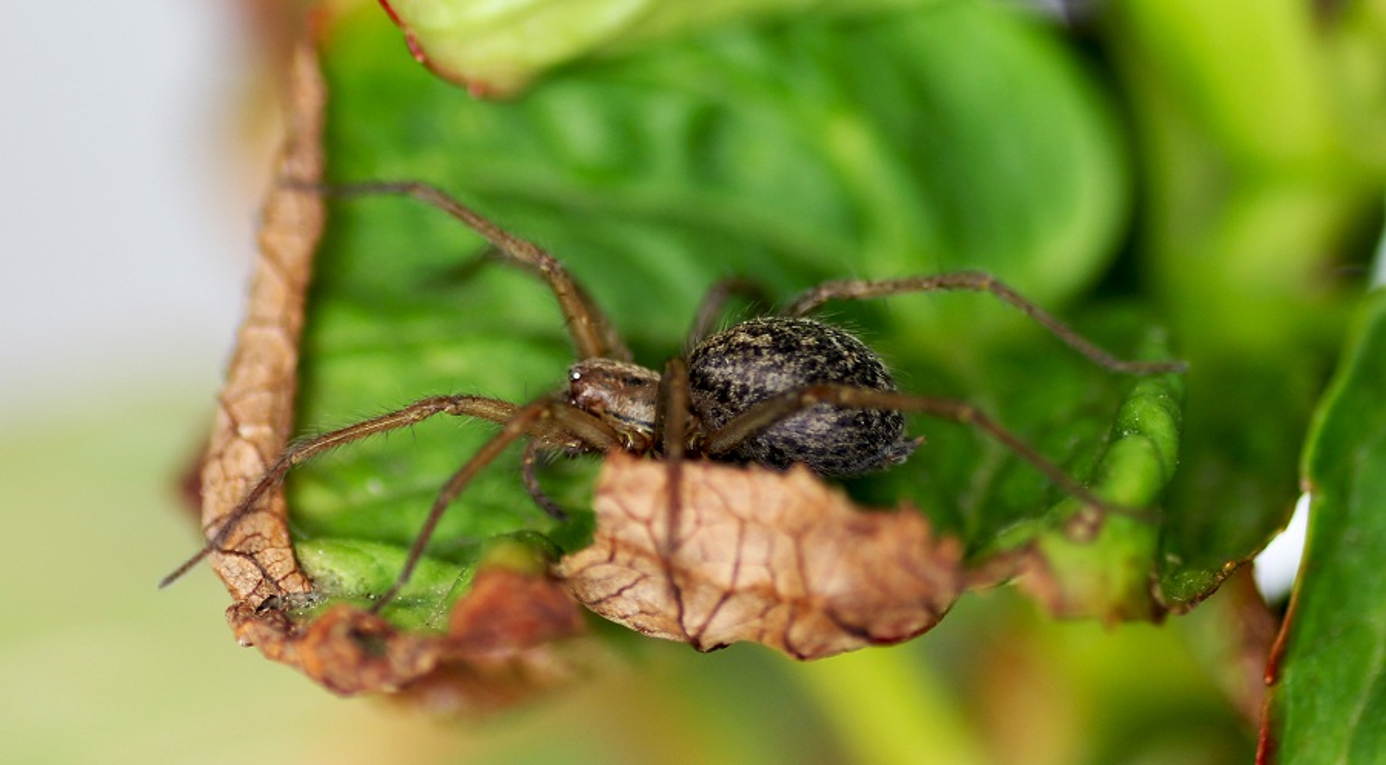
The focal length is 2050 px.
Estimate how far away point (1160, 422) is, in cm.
4.9
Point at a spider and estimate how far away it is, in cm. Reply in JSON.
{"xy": [692, 397], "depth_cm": 5.9}
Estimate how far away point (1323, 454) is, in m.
0.050
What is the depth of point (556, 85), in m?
0.060
